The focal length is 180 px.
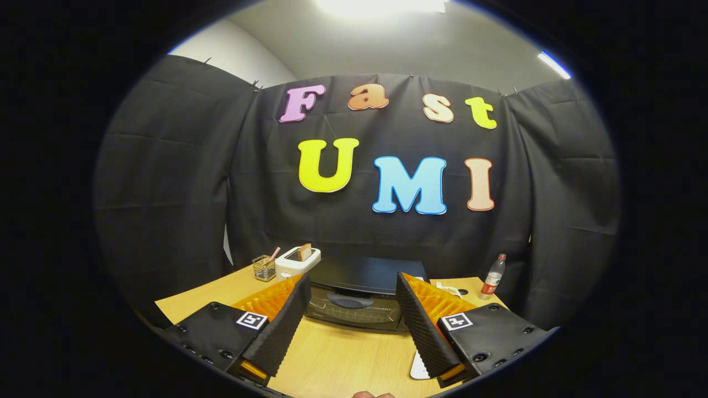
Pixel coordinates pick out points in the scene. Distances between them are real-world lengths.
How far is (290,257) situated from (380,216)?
0.45 meters

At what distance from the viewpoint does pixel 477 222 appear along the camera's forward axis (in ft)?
2.50

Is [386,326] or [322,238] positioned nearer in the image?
[386,326]

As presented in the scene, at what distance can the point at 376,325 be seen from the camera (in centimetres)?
35.3

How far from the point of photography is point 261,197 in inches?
34.33

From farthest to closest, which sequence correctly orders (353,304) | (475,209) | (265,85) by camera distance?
(265,85), (475,209), (353,304)

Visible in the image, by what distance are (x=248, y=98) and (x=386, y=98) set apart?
3.098 ft

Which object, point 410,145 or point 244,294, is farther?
point 410,145

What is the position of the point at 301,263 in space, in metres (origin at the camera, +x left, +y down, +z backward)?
(0.183, 0.226, -0.518)

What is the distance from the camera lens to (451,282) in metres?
0.68

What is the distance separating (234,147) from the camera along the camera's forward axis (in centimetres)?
85.9

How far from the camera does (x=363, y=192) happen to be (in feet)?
2.71

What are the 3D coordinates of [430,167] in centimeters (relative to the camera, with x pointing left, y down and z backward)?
(-34.4, -19.3, -80.4)

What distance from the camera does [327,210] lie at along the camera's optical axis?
83.6 centimetres

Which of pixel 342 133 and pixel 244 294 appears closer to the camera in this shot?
pixel 244 294

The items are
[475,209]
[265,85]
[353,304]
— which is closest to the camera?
[353,304]

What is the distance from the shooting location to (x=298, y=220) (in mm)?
842

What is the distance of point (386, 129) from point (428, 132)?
22.2cm

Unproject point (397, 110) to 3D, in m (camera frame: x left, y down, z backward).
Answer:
(-0.214, -0.579, -0.844)

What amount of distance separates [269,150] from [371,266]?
849mm

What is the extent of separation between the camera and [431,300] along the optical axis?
8.7 cm

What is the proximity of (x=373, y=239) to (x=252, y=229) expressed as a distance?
0.66 meters

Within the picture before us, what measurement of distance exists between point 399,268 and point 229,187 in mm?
1015
